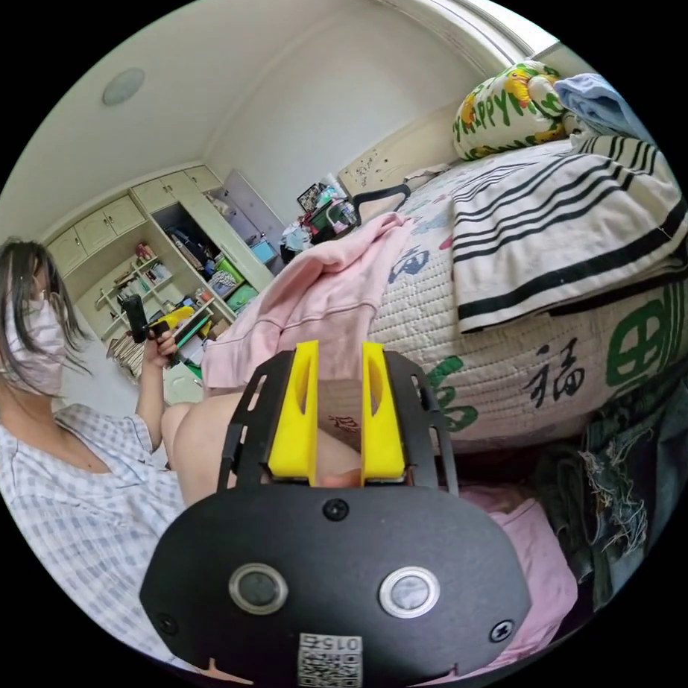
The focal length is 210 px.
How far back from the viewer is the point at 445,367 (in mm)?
191

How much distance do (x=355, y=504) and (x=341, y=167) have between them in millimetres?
2739

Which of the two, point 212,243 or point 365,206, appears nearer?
point 365,206

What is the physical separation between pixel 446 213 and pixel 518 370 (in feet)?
1.01

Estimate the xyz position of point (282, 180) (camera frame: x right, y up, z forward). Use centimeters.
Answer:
(-79.4, 212.5, 217.8)

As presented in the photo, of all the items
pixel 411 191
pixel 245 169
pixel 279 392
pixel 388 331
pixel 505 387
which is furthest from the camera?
pixel 245 169

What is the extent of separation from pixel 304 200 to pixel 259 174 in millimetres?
811

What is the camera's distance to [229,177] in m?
2.25

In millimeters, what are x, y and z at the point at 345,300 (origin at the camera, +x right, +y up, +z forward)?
(2, 53, 256)

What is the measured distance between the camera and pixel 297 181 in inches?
84.31

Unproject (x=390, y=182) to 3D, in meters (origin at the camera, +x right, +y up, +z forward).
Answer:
(0.493, 1.671, 1.768)

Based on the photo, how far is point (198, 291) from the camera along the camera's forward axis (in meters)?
2.06

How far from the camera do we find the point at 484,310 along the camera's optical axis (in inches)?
6.23

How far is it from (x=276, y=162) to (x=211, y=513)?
3180 mm

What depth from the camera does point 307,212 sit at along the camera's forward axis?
2401 millimetres

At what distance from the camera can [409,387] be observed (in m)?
0.09

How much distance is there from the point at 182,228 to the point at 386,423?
3286 millimetres

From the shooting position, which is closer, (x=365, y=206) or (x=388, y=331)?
(x=388, y=331)

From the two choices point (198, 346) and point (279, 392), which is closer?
point (279, 392)

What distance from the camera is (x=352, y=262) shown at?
32.8cm

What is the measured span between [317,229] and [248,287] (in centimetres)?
116.1

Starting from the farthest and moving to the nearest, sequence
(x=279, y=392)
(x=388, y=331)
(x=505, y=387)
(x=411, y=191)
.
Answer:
1. (x=411, y=191)
2. (x=388, y=331)
3. (x=505, y=387)
4. (x=279, y=392)

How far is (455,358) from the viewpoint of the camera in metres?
0.18
